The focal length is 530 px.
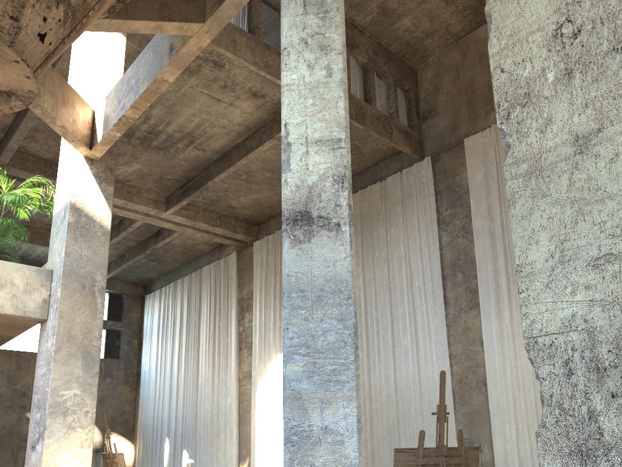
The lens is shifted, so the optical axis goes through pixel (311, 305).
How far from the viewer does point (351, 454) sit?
2.15m

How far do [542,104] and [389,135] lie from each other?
11.3 meters

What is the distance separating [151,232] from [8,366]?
8.33 metres

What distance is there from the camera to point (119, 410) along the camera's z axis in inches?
951

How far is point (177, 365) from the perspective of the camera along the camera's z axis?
21.9 m

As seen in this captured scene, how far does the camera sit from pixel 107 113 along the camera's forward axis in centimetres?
727

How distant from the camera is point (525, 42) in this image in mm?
2517

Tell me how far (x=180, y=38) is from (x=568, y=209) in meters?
4.99

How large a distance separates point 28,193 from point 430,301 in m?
8.77

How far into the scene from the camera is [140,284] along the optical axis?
84.5ft

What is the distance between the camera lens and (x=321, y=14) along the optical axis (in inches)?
106

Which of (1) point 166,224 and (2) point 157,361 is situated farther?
(2) point 157,361

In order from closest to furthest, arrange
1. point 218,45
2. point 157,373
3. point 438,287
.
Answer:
1. point 218,45
2. point 438,287
3. point 157,373

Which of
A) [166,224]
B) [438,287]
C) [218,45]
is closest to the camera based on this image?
[218,45]

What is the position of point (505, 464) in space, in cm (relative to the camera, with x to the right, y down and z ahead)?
(397, 323, 1088)

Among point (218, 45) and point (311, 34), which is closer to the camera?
point (311, 34)

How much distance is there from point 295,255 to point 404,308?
37.4 feet

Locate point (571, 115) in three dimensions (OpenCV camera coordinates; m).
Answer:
(1.12, -0.81, 2.29)

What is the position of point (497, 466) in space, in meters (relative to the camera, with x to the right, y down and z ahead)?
(3.84, 3.30, 10.98)

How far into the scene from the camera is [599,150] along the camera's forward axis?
2175 mm

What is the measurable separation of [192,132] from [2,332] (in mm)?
6583

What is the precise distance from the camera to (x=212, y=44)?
987 cm

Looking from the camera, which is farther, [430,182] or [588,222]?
[430,182]
